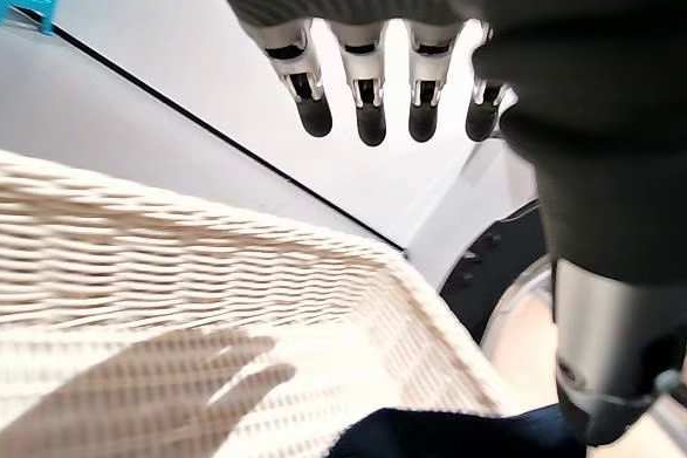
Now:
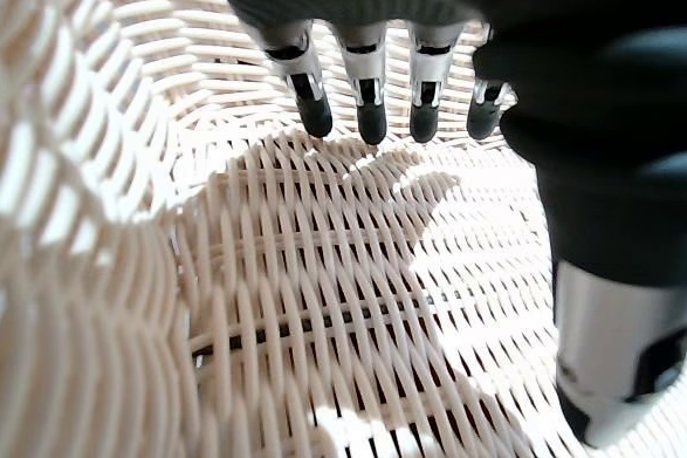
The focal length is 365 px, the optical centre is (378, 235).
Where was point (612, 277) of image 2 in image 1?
on the gripper
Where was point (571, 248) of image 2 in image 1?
on the gripper
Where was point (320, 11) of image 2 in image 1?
on the gripper
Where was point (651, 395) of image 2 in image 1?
on the gripper
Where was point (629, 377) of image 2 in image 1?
on the gripper
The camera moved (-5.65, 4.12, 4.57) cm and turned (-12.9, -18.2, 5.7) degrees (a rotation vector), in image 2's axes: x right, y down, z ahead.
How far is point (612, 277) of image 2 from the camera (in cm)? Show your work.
In image 1: it moves with the camera, so can't triangulate
Depth by eye ~ 6.0 cm
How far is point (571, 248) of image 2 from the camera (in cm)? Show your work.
In image 1: it moves with the camera, so can't triangulate
Depth by eye ~ 6.3 cm
